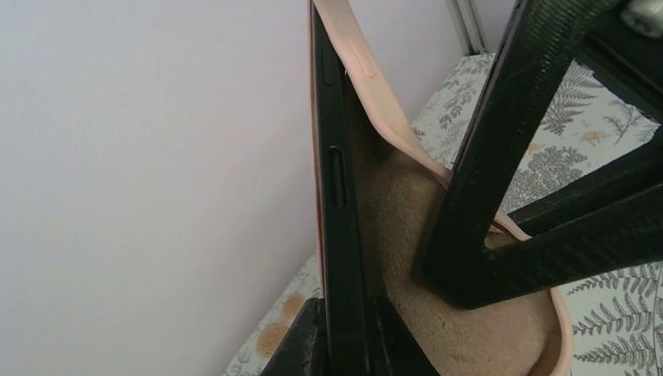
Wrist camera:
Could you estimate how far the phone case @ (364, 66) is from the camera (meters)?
0.098 m

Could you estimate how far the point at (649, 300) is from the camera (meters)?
0.249 m

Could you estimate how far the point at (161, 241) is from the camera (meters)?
0.351 m

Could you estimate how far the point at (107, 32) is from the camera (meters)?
0.299 m

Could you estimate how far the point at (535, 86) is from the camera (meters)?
0.063 m

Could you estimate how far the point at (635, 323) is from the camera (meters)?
0.244 m

